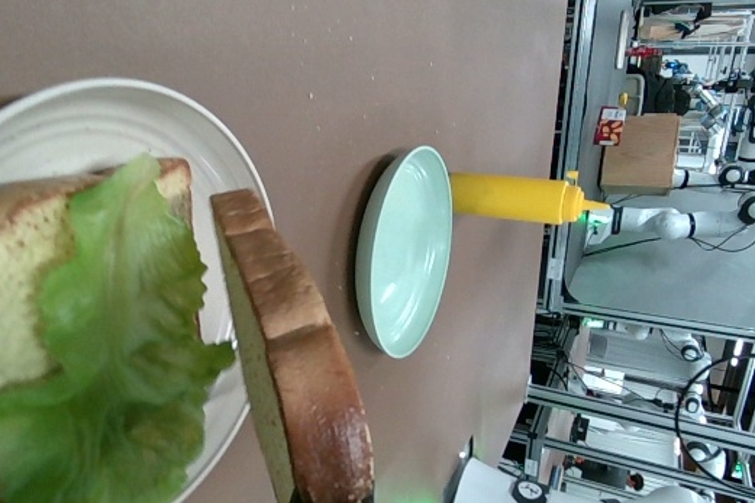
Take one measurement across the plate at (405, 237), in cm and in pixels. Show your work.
Actual span ≈ 19.3 cm
Opposite edges: (393, 355), (412, 150)
Apparent span = √((412 − 393)² + (355 − 150)²) = 206 px
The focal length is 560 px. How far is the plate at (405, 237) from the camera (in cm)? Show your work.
Distance = focal length × actual span / apparent span = 560 × 19.3 / 206 = 52.5 cm
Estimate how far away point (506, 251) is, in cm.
104.1
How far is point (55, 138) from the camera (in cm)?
20.7
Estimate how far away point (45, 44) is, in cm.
21.3
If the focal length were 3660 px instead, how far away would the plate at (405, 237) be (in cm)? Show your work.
Distance = focal length × actual span / apparent span = 3660 × 19.3 / 206 = 342.9 cm
